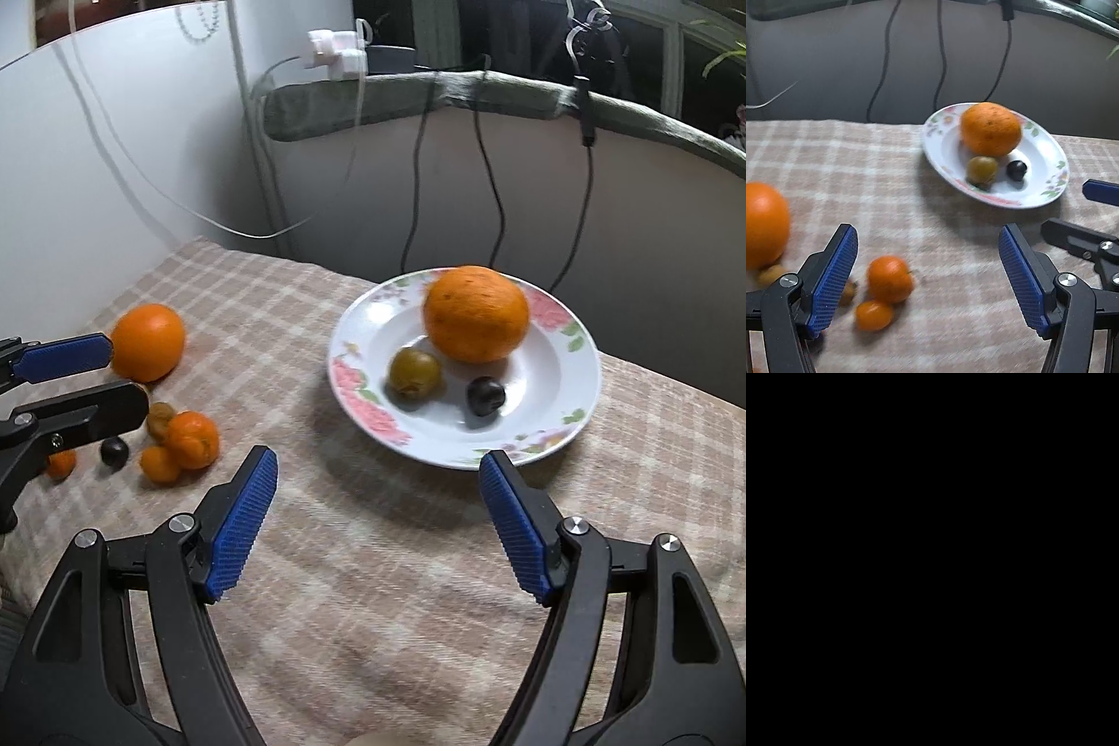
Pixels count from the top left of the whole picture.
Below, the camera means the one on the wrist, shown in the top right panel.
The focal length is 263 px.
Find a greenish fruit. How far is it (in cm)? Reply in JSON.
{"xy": [981, 168], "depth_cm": 26.4}
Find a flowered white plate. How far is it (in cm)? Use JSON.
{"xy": [1048, 157], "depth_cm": 30.5}
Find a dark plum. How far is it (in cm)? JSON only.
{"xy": [1017, 170], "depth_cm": 28.3}
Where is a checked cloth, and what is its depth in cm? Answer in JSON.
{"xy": [890, 175], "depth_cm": 28.0}
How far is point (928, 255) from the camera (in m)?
0.218
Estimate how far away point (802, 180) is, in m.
0.254
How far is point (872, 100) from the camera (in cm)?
46.5
